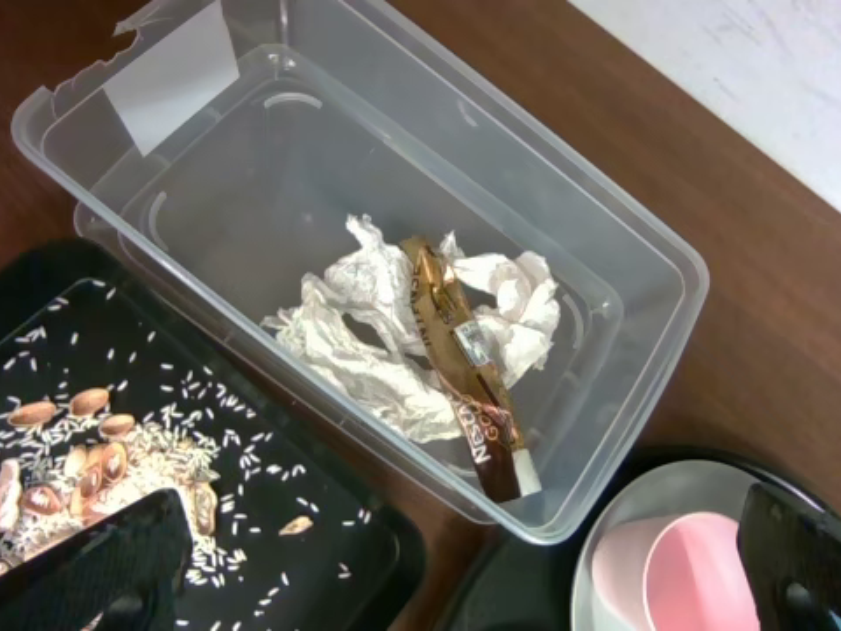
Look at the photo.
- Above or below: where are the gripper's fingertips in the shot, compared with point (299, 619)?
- above
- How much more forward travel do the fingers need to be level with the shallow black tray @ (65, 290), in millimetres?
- approximately 230mm
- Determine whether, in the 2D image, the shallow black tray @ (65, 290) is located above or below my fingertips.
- above
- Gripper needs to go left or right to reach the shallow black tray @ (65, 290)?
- left
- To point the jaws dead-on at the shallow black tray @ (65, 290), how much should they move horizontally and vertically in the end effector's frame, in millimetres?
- 234mm to the left; 58mm down
